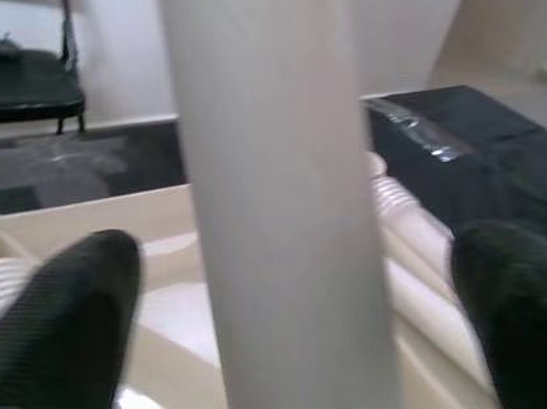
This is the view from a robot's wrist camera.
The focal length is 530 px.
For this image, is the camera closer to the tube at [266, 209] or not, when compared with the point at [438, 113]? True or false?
true
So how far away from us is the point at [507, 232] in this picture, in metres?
0.093
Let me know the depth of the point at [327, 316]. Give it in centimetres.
9.0
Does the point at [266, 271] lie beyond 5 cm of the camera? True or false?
true
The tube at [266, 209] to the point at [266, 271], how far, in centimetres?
1.1
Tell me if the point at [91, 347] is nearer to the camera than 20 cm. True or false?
true
